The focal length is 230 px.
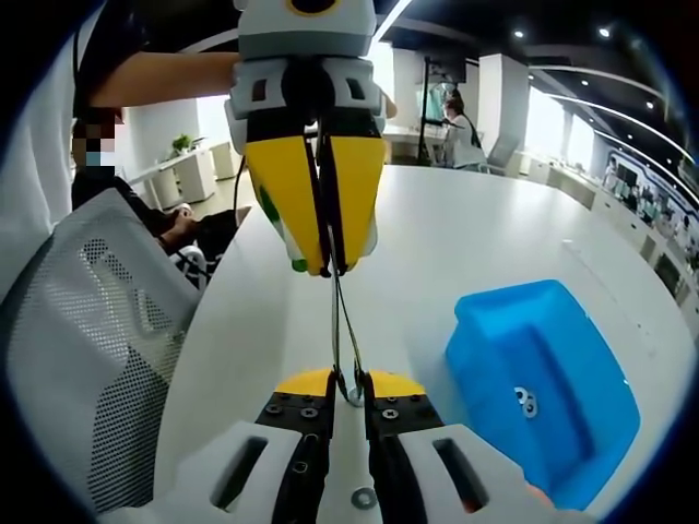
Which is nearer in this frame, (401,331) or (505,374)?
(505,374)

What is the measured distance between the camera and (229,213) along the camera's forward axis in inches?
34.82

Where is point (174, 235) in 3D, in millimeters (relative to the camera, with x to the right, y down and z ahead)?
(-574, -103, 579)

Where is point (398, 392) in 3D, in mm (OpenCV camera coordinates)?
(19, 52, 85)

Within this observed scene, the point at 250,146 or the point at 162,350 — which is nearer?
the point at 250,146

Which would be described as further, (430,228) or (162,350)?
(430,228)

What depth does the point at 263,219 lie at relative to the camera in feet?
1.141

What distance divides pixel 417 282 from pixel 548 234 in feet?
1.130

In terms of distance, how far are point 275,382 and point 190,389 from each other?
0.238ft

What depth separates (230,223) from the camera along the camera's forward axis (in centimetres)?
83.7

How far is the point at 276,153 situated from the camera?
0.076 meters

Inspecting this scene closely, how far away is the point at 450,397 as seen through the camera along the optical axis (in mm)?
130

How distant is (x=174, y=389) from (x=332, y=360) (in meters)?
0.134

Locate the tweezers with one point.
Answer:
(338, 329)

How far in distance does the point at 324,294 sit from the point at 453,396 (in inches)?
5.63

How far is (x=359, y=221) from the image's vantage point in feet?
0.264

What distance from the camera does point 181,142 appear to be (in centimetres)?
230.1

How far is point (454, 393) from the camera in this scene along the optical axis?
0.132 metres
